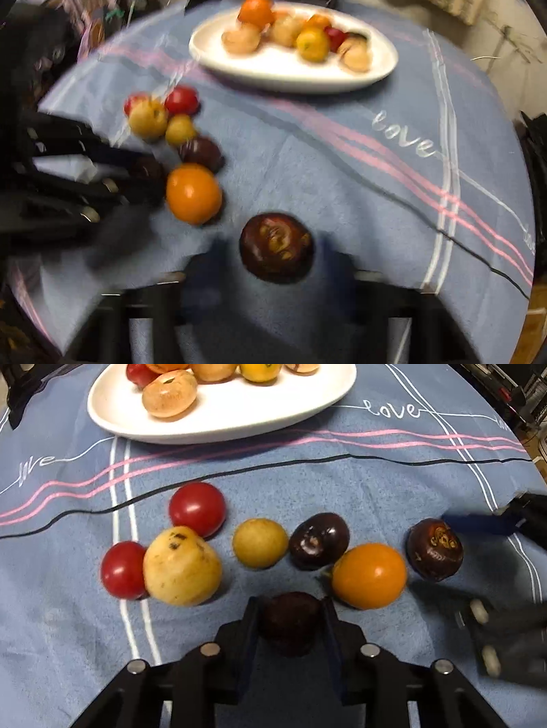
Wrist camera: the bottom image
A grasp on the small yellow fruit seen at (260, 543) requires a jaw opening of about 2.9 centimeters.
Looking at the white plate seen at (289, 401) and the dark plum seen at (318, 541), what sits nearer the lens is the dark plum.
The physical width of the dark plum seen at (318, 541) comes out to 3.2 centimeters.
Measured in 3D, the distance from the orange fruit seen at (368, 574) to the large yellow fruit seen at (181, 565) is 8.4 centimeters.
